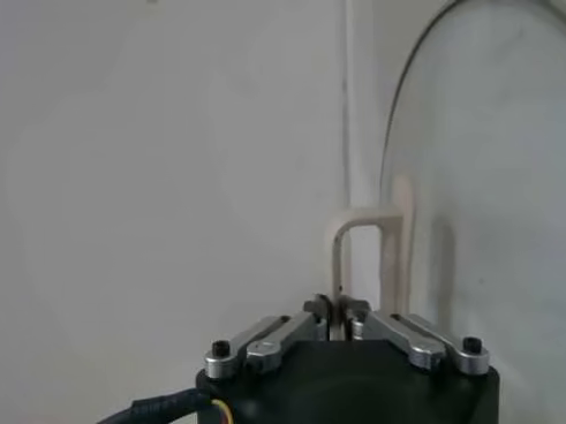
The surface at (317,58) lies at a distance from the surface at (444,205) of about thirty-nine centimetres.
The surface at (533,284) lies at a distance from the surface at (24,264) of about sixty-eight centimetres.
The surface at (161,280) lies at a distance from the surface at (410,35) of about fifty centimetres.
Of the surface at (410,35) and the surface at (161,280), the shallower in depth is the surface at (410,35).
Along the depth axis, the surface at (317,58) lies beyond the surface at (533,284) by thirty-nine centimetres.
Relative to the camera, the surface at (444,205) sits at a depth of twenty-one centimetres.
In camera coordinates, the surface at (24,264) has a depth of sixty-one centimetres.
